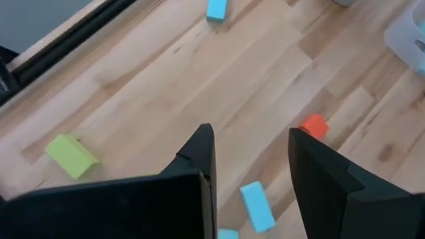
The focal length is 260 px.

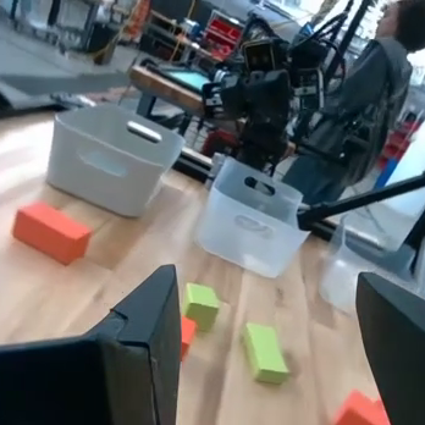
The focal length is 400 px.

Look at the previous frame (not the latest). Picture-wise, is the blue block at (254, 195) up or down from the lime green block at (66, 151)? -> Down.
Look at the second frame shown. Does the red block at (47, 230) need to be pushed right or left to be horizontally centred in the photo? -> Right.
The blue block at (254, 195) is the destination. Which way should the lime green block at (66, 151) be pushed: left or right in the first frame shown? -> Right.
